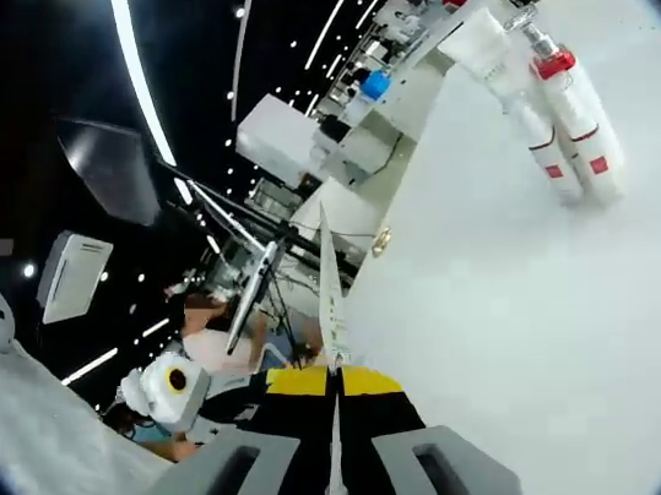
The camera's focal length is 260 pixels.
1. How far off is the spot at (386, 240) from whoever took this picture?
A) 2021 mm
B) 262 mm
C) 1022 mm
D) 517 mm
D
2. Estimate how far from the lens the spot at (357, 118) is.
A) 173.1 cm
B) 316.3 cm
B
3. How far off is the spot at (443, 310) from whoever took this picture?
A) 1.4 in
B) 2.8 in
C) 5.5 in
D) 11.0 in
D
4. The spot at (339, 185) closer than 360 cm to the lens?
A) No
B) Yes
B
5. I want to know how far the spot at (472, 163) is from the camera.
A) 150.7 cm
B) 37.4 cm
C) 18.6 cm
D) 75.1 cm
B
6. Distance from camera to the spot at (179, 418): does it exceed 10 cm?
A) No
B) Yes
B
